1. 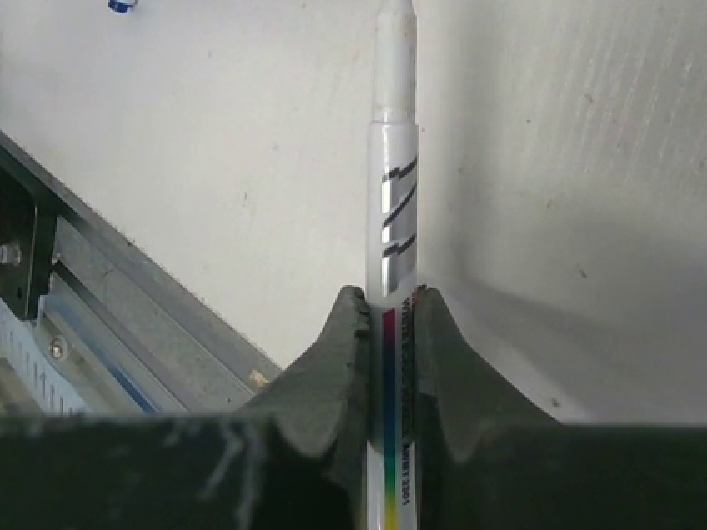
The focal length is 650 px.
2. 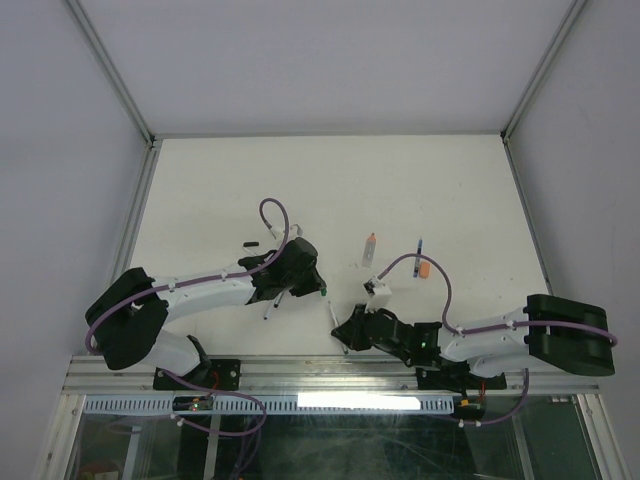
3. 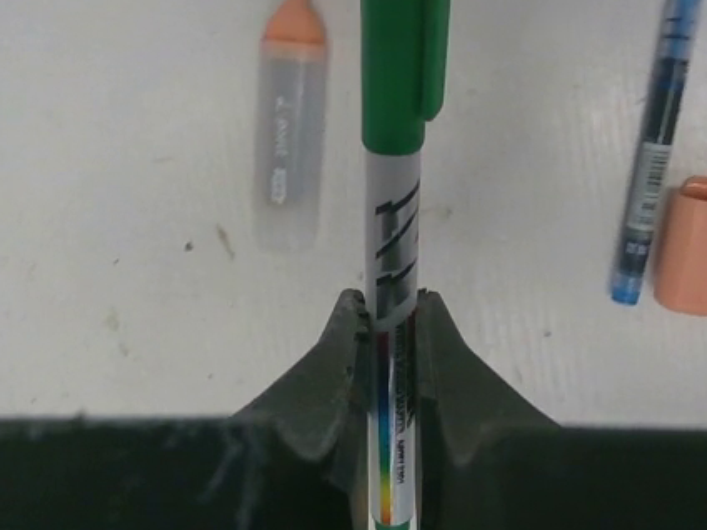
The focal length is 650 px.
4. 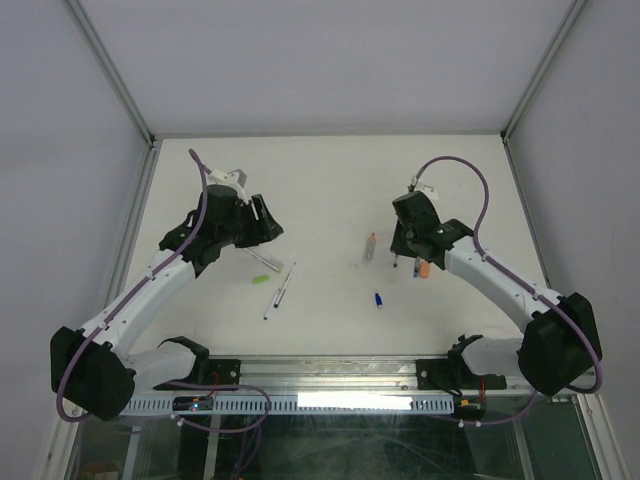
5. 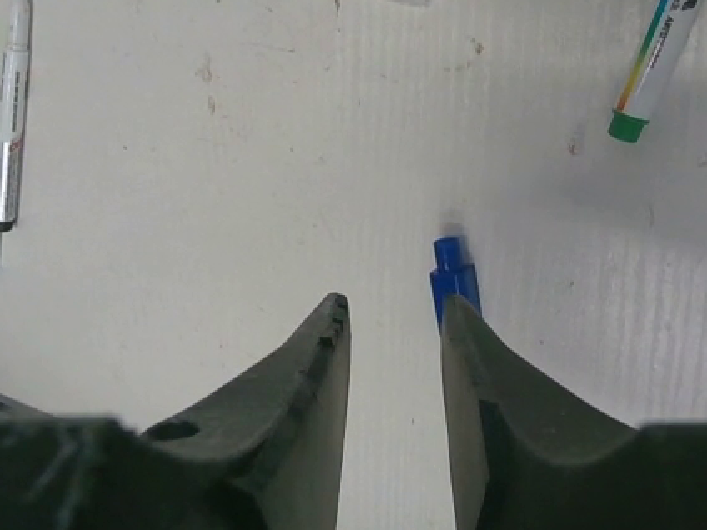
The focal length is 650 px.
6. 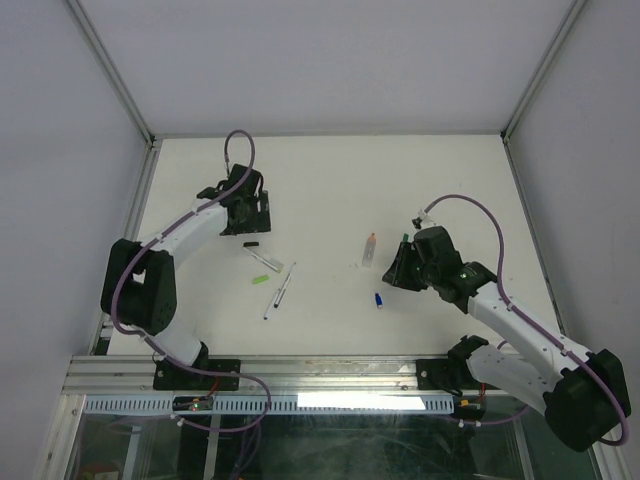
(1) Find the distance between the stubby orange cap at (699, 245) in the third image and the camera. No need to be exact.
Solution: 8 inches
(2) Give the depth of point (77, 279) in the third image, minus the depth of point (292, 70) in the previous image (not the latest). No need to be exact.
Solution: 2 inches
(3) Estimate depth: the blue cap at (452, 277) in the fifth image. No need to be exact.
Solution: 8 inches
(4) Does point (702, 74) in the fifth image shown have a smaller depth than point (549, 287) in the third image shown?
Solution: yes
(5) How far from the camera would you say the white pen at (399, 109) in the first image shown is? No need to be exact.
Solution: 5 inches
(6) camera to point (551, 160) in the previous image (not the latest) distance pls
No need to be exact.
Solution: 8 inches
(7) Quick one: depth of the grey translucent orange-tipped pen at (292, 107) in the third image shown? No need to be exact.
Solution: 9 inches
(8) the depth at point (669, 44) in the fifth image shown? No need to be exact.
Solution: 6 inches
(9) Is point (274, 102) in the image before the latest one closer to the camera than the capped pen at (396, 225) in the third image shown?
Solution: no
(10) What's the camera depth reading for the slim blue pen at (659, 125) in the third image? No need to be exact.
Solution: 8 inches
